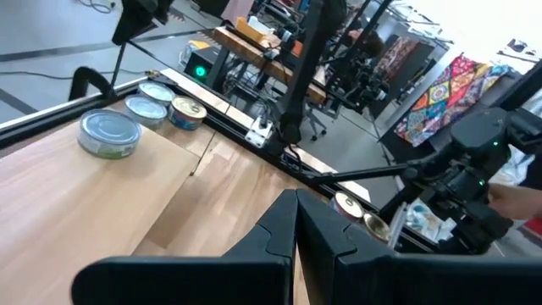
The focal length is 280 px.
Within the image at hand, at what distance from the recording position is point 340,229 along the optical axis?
0.229 feet

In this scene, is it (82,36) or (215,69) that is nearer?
(215,69)

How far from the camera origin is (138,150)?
1.527 feet

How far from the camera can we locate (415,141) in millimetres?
3850

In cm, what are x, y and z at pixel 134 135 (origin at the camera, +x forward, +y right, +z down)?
(44.1, -22.4, -3.2)

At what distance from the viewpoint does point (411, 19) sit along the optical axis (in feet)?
14.627

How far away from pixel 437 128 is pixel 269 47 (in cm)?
281.5

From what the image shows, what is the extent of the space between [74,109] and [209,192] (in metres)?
0.297

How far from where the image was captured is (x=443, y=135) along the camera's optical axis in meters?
3.380

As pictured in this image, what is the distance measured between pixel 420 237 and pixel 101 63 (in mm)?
2608

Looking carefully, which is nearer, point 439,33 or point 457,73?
point 457,73

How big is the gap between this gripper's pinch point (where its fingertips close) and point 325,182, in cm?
66.2

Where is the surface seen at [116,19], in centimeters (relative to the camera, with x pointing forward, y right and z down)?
(312.9, -180.0, -155.5)

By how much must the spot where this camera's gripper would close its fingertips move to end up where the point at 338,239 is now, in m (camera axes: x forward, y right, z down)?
(-0.044, 0.005, 0.001)

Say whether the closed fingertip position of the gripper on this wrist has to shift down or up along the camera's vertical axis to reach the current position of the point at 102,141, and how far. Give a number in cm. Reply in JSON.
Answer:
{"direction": "up", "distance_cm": 3.9}

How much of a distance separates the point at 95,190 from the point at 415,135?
420.2 cm

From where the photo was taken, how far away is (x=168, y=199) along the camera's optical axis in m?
0.419

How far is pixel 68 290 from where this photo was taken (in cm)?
27.3

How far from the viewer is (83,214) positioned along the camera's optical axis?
1.096 feet

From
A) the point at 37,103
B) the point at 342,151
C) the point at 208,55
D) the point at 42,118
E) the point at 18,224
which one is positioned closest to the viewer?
the point at 18,224

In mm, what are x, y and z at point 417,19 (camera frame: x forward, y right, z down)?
(4398, 2351, -2199)

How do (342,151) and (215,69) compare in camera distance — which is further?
(342,151)

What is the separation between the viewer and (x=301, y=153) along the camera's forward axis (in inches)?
34.90

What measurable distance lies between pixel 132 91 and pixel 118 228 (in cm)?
40.6

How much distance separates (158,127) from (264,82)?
2587 mm

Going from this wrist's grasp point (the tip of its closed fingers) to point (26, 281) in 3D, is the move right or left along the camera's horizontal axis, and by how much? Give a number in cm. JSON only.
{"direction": "left", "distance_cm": 24.5}

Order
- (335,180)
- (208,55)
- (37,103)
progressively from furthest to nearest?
(208,55), (37,103), (335,180)
